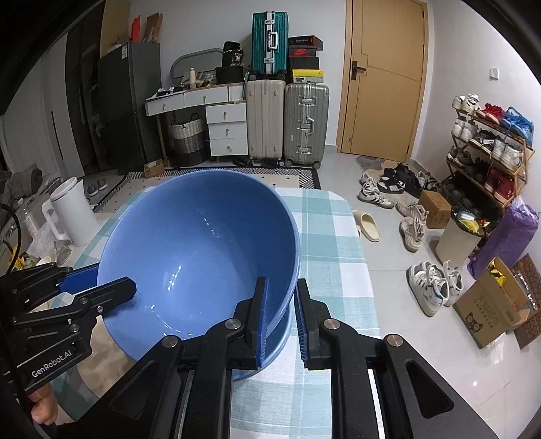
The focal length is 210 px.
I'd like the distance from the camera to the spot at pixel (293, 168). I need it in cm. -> Approximately 192.3 cm
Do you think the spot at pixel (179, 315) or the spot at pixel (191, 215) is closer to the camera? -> The spot at pixel (179, 315)
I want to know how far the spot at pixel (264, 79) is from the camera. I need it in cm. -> Approximately 145.8 cm
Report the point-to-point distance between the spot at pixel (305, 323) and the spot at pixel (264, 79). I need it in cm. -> Approximately 196.5 cm
